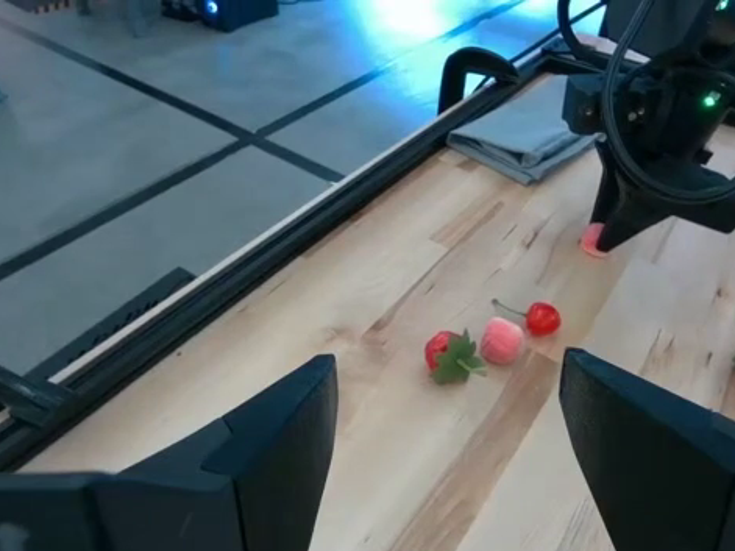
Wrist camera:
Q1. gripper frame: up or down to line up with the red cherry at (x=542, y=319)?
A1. down

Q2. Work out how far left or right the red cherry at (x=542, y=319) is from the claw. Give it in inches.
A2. right 3.6 in

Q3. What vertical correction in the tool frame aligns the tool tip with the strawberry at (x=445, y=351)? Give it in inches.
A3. down 3.8 in

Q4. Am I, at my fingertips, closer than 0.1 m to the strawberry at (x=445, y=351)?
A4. no

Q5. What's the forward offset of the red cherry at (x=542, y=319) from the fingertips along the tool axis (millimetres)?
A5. 237 mm

